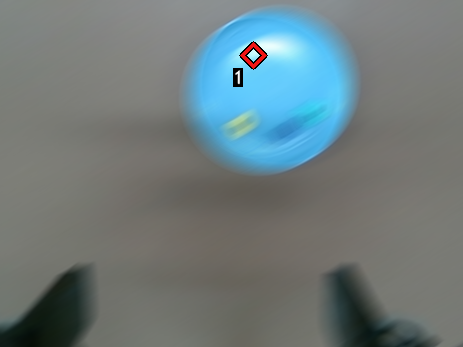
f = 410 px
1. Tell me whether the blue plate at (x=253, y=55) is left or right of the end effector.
right
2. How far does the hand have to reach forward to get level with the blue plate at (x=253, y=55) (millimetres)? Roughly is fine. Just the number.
361
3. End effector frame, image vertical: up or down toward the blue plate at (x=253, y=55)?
up
